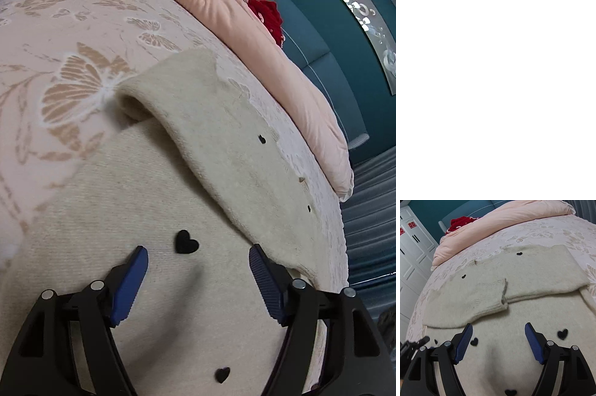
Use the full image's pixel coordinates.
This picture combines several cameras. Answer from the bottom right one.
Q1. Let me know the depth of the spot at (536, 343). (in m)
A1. ~0.078 meters.

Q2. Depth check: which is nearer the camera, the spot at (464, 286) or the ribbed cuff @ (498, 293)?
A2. The ribbed cuff @ (498, 293).

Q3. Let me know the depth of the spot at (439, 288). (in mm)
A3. ~446 millimeters.

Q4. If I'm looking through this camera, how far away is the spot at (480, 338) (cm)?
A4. ~17.3 centimeters.

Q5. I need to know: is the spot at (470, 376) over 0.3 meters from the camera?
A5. No.

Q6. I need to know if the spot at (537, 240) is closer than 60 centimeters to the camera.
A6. Yes.

